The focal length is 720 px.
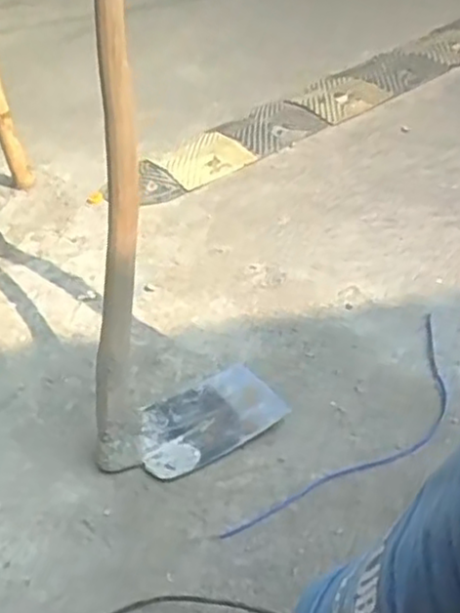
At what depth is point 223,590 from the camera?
2.891 feet

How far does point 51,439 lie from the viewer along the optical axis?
112.2 centimetres

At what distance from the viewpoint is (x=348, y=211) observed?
1.665 m

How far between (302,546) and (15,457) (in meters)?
0.452

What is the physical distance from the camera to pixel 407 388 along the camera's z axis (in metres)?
1.160

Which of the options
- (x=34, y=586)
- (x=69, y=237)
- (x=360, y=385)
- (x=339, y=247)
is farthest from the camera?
(x=69, y=237)

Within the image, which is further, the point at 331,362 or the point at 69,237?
the point at 69,237

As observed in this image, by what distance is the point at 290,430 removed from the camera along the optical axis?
1.073 meters

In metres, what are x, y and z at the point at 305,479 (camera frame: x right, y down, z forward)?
(0.105, 0.243, 1.021)

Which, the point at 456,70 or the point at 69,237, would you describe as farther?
the point at 456,70

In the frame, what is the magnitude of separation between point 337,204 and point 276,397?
716mm

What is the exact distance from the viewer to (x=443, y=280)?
137.8 centimetres

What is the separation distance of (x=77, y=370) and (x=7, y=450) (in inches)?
7.65

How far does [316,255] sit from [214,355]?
1.243ft

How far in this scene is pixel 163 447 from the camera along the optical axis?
107.5cm

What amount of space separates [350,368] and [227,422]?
244 mm

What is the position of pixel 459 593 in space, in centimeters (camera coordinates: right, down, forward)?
(6.9, 8.7, 22.3)

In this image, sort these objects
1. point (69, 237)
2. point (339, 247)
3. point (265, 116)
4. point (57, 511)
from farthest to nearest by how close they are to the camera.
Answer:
point (265, 116) → point (69, 237) → point (339, 247) → point (57, 511)

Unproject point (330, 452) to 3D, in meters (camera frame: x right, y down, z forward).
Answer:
(0.146, 0.211, 1.054)

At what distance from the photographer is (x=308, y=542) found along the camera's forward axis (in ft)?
3.075

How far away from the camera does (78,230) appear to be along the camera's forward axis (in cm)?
191.9

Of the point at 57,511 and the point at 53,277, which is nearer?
the point at 57,511

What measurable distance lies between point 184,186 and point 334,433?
1098 millimetres
